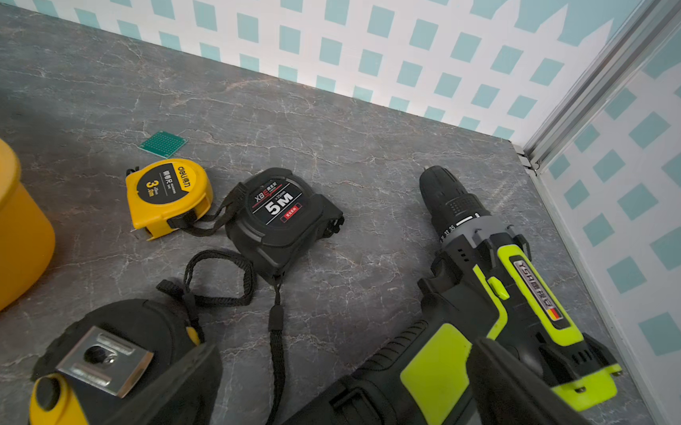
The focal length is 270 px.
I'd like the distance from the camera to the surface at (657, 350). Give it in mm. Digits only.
260
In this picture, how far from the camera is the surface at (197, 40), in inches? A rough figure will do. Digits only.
16
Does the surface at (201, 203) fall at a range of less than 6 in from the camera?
no
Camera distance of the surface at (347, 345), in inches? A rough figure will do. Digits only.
7
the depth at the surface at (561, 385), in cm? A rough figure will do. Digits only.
15
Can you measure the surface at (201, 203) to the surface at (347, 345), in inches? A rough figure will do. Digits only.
6
